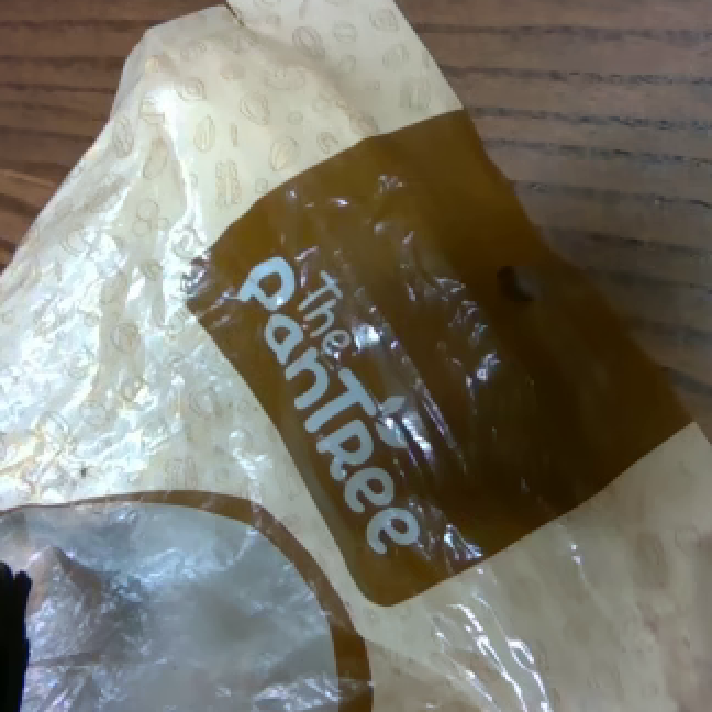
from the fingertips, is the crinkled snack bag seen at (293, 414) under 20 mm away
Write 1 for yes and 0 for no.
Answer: 0
